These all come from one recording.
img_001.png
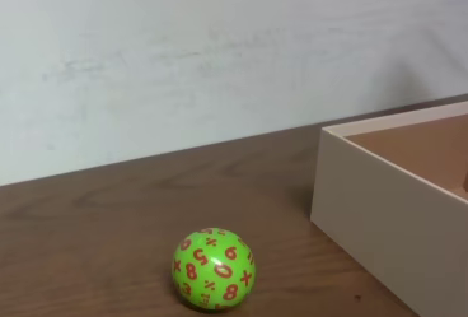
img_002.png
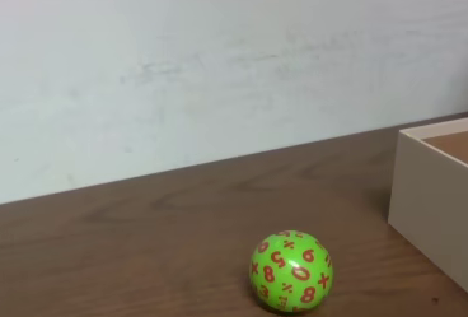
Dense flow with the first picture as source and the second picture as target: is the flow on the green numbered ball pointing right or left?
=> right
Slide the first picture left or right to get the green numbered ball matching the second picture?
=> right
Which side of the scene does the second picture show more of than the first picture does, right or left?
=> left
